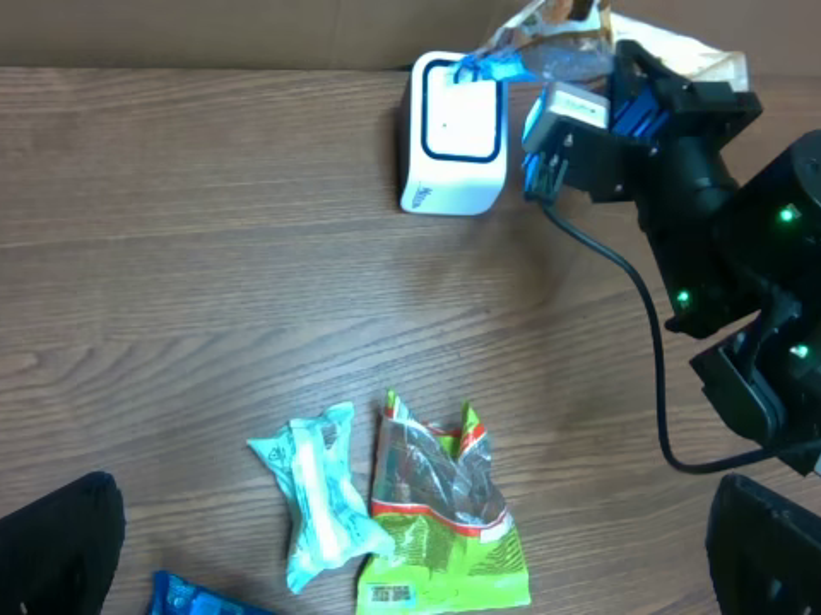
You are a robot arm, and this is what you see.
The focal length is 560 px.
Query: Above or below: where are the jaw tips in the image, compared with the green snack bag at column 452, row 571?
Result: Above.
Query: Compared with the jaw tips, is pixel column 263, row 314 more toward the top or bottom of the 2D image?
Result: Top.
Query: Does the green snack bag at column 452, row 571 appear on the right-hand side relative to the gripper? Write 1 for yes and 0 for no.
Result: 1
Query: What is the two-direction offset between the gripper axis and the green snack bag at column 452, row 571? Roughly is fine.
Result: 3 centimeters right, 30 centimeters down.
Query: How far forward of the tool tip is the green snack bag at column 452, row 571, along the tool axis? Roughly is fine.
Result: 22 centimeters.
